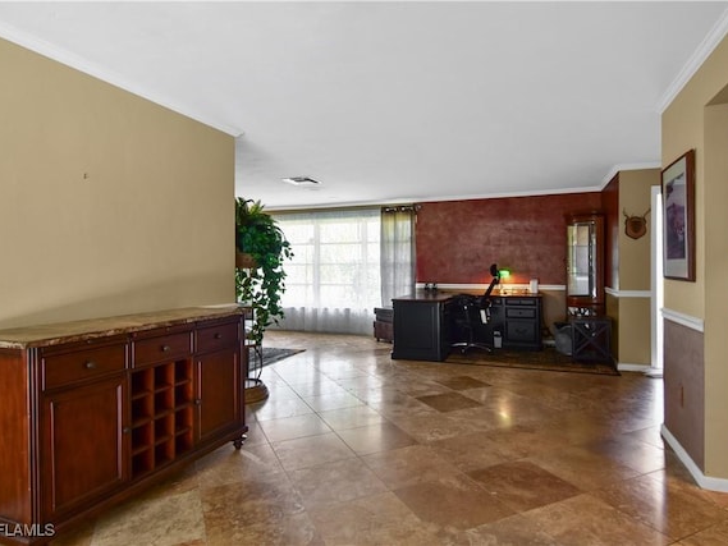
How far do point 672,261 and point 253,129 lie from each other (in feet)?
10.9

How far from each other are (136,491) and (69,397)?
643 mm

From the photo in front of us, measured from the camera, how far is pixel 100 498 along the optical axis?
211cm

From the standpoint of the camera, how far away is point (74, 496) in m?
2.00

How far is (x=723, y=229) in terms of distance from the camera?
2420 mm

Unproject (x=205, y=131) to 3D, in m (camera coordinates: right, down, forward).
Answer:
(-1.24, -1.11, 3.53)

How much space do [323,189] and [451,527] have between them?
17.5ft

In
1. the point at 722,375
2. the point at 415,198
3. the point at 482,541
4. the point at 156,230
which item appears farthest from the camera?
the point at 415,198

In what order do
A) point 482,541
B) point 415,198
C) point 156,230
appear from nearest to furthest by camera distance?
point 482,541, point 156,230, point 415,198

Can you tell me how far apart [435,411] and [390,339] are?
3.40 m

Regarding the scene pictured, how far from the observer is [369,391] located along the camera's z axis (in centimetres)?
445

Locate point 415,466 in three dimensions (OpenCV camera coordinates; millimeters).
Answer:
(321, 1206, 2778)

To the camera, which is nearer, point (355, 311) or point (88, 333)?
point (88, 333)

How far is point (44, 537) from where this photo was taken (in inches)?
73.5

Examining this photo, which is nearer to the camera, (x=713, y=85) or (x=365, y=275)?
(x=713, y=85)

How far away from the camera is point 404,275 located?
7753 millimetres

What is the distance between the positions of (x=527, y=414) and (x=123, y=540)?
9.73ft

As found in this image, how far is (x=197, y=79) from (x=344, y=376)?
341 cm

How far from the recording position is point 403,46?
2.42 m

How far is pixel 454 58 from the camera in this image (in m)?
2.54

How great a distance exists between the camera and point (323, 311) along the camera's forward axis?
8.43 m

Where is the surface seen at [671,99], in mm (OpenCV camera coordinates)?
(2098, -1189, 2987)

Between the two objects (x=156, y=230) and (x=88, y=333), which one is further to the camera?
(x=156, y=230)
